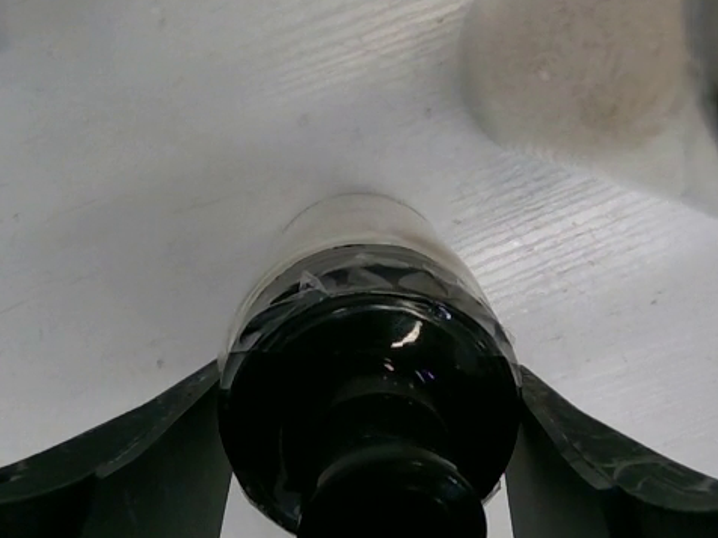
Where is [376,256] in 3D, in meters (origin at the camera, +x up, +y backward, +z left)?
(0.002, -0.122, -0.004)

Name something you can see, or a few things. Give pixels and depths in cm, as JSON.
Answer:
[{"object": "shaker", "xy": [365, 395], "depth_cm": 10.5}]

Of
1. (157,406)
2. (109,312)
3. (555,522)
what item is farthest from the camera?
(109,312)

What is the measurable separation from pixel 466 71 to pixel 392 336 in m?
0.119

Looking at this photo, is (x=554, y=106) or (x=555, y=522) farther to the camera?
(x=554, y=106)

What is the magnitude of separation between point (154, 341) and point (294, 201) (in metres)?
0.074

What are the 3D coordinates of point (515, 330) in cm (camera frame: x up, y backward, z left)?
(-2.3, -21.9, -5.9)

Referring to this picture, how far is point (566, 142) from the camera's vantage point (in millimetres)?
201

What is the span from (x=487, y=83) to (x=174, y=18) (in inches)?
4.00

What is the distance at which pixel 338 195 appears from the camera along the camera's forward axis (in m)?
0.207

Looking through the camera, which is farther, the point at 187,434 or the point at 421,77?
the point at 421,77

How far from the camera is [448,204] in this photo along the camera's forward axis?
207 mm

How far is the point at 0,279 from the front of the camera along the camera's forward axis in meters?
0.214

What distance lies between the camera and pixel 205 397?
0.119 m

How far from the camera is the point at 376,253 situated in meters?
0.124

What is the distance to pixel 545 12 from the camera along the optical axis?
7.55 inches

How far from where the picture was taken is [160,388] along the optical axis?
225 mm

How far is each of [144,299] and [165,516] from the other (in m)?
0.130
